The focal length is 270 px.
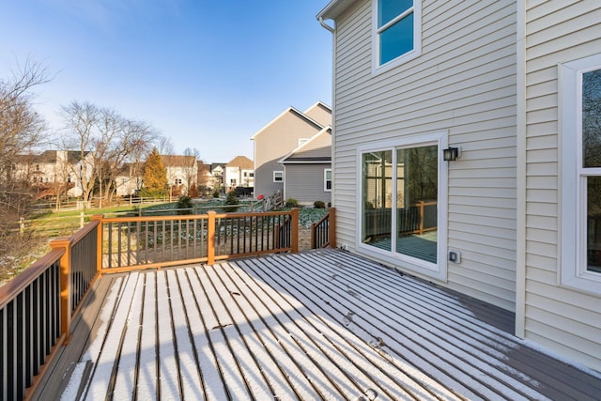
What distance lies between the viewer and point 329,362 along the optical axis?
6.55 feet

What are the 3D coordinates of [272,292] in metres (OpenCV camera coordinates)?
(-0.33, 1.11, 3.30)

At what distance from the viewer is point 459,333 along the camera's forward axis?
2414 millimetres

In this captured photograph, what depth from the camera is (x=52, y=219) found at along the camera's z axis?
8766 millimetres

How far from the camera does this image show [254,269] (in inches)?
165

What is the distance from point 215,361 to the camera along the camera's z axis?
200 cm

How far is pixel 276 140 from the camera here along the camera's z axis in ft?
65.9

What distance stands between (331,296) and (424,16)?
3.95 m

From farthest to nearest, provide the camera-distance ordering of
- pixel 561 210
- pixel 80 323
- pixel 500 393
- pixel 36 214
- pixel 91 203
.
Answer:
1. pixel 91 203
2. pixel 36 214
3. pixel 80 323
4. pixel 561 210
5. pixel 500 393

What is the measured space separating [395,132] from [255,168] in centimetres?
1667

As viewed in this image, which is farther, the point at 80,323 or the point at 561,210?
the point at 80,323

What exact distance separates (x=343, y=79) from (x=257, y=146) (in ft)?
48.9

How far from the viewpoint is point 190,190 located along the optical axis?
26.9 meters

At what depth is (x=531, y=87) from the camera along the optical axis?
2.28 m

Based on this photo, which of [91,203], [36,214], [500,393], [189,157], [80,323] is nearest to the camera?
[500,393]

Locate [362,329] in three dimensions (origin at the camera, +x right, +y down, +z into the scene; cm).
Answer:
(56, 116, 246)

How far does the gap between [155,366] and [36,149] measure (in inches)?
436

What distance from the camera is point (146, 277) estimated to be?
150 inches

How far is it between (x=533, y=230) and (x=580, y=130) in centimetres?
82

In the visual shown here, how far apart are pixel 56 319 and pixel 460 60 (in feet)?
15.9

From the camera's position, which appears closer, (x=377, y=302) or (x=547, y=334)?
(x=547, y=334)

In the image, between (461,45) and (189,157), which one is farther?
(189,157)

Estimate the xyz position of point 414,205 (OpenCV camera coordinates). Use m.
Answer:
(1.68, 0.07, 4.02)
